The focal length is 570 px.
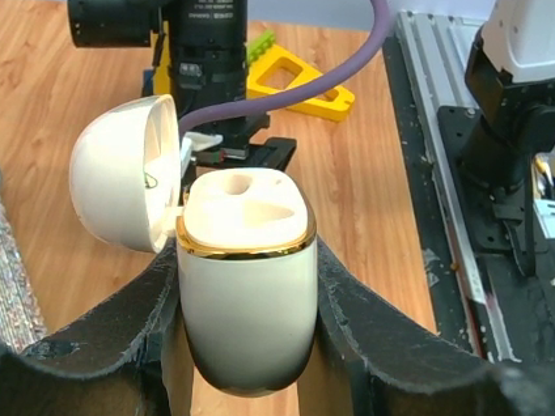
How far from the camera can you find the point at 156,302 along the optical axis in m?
0.094

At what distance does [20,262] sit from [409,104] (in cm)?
47.0

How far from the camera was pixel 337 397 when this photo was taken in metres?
0.083

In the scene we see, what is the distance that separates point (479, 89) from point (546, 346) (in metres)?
0.221

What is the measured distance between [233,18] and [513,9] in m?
0.221

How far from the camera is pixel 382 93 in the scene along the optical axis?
2.171 feet

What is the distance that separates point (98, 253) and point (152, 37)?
189 mm

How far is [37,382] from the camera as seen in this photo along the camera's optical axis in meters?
0.041

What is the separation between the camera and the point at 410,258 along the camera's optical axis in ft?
1.674

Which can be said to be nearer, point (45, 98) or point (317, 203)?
point (317, 203)

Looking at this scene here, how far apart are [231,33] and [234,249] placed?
31.7 centimetres

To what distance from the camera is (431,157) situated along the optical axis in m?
0.619

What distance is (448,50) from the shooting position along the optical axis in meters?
0.739

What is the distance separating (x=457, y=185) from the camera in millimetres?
571

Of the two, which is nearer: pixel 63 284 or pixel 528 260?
pixel 63 284

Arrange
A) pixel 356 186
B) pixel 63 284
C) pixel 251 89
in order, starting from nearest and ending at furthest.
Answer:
pixel 63 284 < pixel 356 186 < pixel 251 89

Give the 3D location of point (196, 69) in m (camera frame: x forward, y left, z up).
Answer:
(0.380, 0.055, 0.094)

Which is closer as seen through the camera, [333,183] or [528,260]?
[528,260]

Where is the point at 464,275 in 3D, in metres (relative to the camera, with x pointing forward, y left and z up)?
(0.514, -0.165, -0.059)

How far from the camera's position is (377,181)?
1.862 ft

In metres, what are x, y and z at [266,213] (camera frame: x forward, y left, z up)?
(0.084, 0.002, -0.001)

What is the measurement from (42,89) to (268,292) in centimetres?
59.0

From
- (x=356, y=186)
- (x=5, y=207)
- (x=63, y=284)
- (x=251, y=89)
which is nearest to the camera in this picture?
(x=63, y=284)
